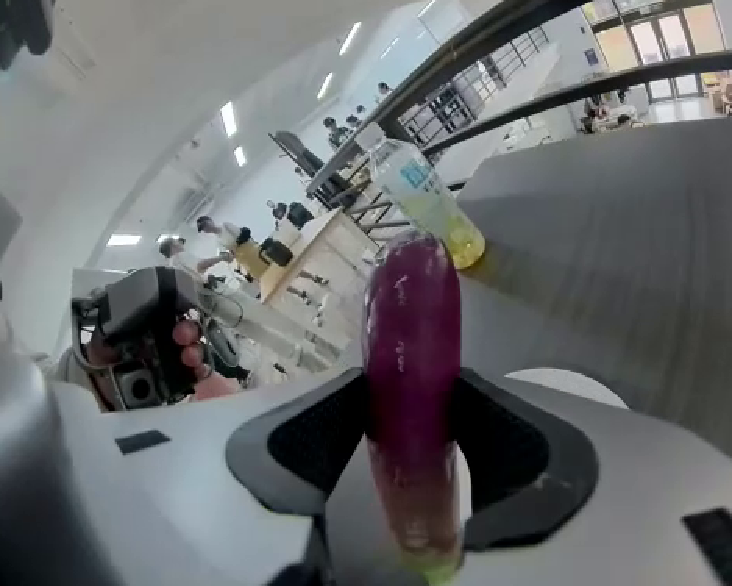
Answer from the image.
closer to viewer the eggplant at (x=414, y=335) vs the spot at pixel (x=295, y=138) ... eggplant at (x=414, y=335)
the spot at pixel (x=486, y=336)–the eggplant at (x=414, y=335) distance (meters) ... 0.19
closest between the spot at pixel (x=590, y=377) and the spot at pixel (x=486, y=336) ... spot at pixel (x=590, y=377)
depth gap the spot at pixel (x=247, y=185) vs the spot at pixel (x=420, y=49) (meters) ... 2.53
